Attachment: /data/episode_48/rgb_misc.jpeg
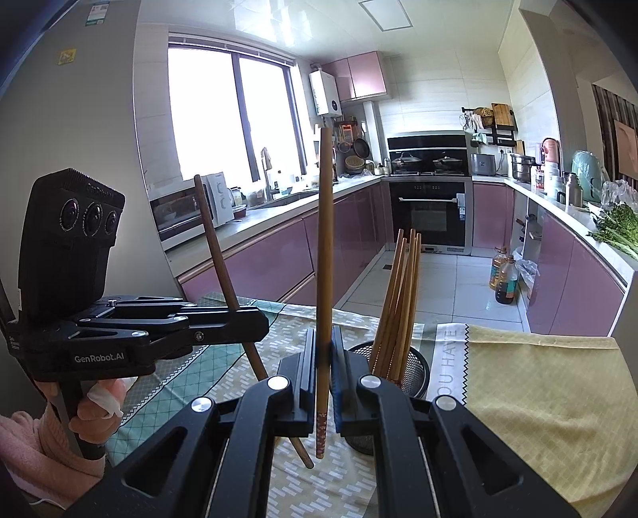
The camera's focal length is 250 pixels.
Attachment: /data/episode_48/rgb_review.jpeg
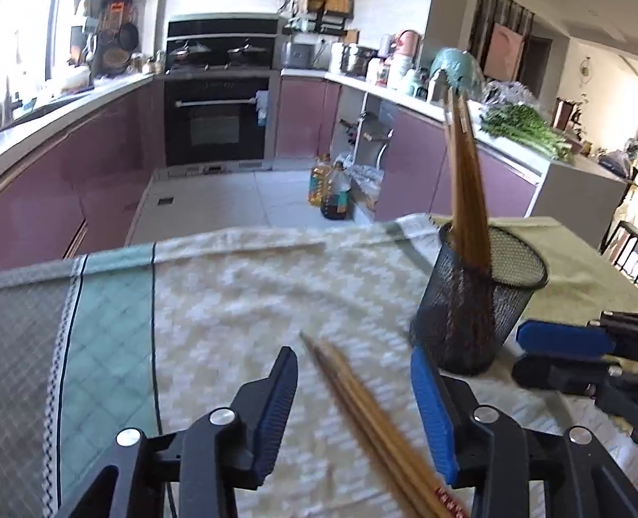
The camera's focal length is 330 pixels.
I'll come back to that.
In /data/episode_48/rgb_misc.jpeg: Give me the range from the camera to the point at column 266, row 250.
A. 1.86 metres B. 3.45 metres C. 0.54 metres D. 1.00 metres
D. 1.00 metres

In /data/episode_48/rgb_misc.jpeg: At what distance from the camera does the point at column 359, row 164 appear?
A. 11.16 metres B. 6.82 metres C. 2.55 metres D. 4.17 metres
C. 2.55 metres

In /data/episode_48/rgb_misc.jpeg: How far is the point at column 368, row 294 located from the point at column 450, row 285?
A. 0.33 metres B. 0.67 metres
B. 0.67 metres

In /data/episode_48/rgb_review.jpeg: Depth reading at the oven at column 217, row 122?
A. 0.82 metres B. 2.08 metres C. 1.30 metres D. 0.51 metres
B. 2.08 metres

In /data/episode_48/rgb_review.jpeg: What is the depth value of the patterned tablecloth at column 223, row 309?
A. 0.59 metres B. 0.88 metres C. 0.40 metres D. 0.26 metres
D. 0.26 metres

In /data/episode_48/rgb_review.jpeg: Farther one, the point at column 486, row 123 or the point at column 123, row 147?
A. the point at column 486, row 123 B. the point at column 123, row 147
B. the point at column 123, row 147

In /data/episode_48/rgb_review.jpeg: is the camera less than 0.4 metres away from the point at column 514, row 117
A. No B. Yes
A. No

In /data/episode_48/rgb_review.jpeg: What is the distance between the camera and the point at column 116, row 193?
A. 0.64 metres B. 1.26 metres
B. 1.26 metres

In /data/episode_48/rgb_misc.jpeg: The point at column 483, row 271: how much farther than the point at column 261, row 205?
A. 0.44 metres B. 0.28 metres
B. 0.28 metres

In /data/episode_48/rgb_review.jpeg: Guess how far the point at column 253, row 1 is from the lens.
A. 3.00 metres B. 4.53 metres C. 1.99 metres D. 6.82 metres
C. 1.99 metres

